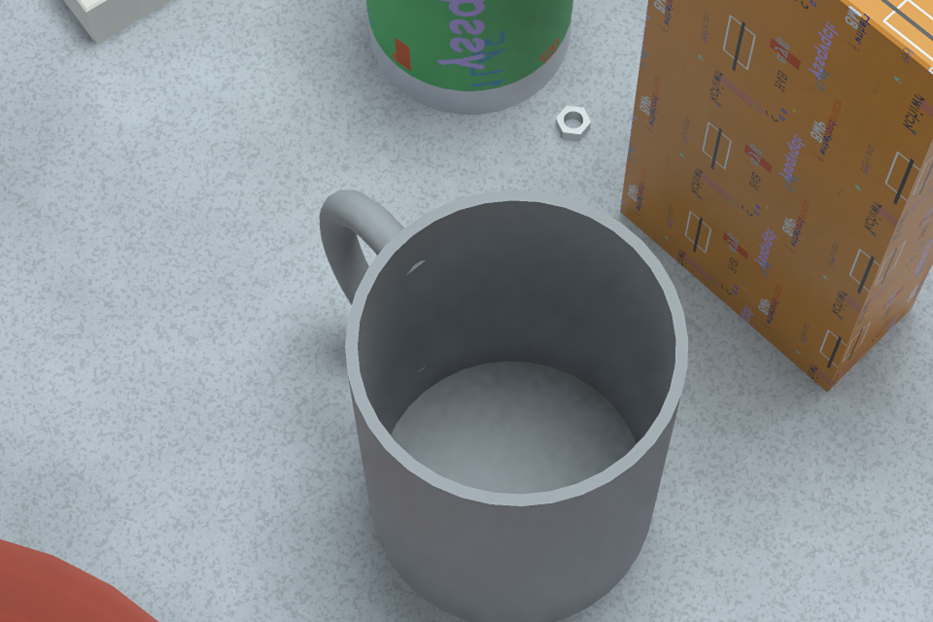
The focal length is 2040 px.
Input: Estimate the camera's range to the mug at (507,395). A rough figure will do. Reply in plain English.
Output: 604 mm.
Input: Is pixel (172,324) farther from the camera than pixel (608,277), or is it the other way around? Reply in plain English.
Output: It would be pixel (172,324).
Input: depth of pixel (493,87)
A rough figure will do. Reply in plain English.
Output: About 633 mm from the camera.
Input: Distance of the nut at (572,115) from the lens? A rough figure will do. Reply in plain English.
Output: Close to 644 mm.
